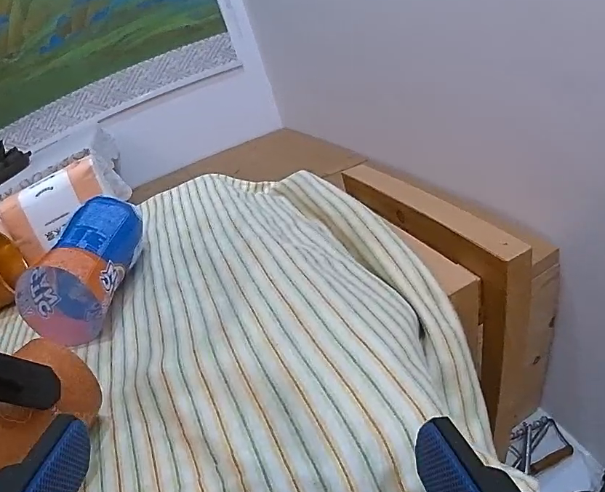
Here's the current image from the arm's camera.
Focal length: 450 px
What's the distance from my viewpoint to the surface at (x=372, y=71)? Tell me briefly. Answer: The camera is 44.0 in from the surface at (x=372, y=71).
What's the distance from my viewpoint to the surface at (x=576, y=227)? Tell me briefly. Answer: The camera is 27.4 in from the surface at (x=576, y=227).
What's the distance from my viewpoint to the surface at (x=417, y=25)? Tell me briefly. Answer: The camera is 34.1 in from the surface at (x=417, y=25).
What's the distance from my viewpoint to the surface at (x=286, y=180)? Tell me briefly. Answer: The camera is 18.4 in from the surface at (x=286, y=180).
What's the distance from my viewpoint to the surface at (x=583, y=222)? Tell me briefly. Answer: The camera is 26.5 in from the surface at (x=583, y=222).
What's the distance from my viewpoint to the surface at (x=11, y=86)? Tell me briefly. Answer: The camera is 56.0 in from the surface at (x=11, y=86).
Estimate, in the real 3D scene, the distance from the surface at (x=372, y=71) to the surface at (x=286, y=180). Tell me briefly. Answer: Around 31.0 in.
